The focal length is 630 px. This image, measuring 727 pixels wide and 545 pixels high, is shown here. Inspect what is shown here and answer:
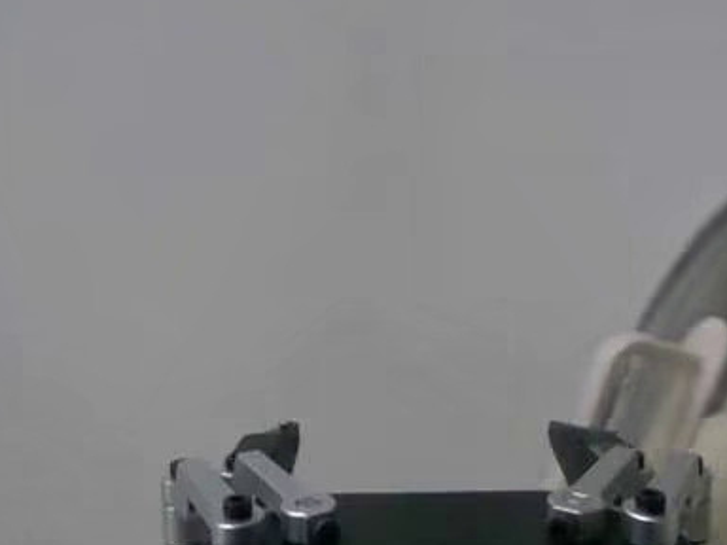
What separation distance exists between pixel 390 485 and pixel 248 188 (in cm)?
30.3

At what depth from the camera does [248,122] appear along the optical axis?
1.938 ft

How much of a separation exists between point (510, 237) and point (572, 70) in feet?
0.559

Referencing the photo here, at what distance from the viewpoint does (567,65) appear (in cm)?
59.1

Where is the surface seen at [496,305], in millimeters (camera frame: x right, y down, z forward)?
(125, 31, 577)

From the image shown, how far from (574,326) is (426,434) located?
17.0 centimetres

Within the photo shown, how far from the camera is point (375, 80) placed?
1.942ft

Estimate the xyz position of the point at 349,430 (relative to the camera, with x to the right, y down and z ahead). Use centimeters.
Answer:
(-1.3, 14.5, 57.1)

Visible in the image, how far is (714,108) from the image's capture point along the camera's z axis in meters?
0.586

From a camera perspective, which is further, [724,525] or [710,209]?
[710,209]

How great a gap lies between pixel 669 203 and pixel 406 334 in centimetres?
27.8

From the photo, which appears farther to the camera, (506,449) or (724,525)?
(506,449)

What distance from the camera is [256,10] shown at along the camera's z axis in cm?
59.8

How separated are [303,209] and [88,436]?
287mm

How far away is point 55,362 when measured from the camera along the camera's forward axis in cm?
57.9

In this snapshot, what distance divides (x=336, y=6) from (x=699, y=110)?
14.15 inches

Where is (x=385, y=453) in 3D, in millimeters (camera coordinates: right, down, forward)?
(20, 166, 570)

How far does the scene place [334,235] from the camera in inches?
22.93

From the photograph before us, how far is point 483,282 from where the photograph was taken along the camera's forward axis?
22.78 inches

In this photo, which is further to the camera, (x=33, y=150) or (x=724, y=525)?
(x=33, y=150)

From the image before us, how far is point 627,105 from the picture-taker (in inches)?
23.15
